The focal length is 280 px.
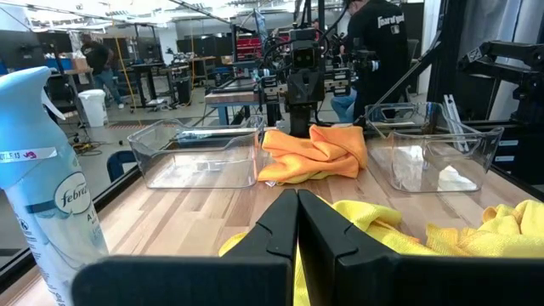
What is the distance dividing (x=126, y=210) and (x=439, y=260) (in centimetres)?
53.5

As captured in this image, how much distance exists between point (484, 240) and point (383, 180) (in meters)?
0.254

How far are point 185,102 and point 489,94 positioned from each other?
4.132 meters

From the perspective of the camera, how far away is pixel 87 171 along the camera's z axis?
10.002 ft

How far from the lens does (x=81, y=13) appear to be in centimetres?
368.8

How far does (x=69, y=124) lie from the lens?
410.2 centimetres

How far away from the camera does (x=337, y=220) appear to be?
0.076m

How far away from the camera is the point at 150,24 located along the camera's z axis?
4.088 m

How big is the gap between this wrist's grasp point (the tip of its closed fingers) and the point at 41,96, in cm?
26.0

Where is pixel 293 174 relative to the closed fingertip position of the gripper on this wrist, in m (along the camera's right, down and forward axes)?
(0.027, 0.017, 0.413)

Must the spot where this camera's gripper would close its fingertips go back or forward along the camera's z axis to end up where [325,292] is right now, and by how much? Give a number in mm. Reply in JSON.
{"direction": "back", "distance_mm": 42}

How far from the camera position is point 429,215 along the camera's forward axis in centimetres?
40.8

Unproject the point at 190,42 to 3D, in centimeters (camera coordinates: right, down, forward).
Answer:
(-132.4, -180.9, 436.7)

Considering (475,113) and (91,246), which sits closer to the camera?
(91,246)

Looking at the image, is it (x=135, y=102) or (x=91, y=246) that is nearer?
(x=91, y=246)

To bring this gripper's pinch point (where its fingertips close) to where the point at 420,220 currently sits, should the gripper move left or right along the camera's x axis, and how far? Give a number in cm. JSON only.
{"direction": "right", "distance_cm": 20.3}

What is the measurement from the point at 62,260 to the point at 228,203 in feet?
0.834

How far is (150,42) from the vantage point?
164.91 inches

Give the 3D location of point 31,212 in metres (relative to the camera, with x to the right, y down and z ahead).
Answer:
(-0.213, 0.050, 0.240)

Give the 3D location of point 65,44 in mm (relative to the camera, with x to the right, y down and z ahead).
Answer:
(-2781, -1478, 3625)

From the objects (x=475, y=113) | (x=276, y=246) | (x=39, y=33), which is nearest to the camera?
(x=276, y=246)

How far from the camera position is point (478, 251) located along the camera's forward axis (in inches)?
10.81

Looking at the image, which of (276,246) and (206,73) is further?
(206,73)

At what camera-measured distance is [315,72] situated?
54.4 cm

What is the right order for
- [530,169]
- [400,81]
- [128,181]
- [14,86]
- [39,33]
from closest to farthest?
[14,86] → [128,181] → [400,81] → [530,169] → [39,33]

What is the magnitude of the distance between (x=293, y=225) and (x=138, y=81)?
489.2 cm

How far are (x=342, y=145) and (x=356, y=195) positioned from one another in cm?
10.3
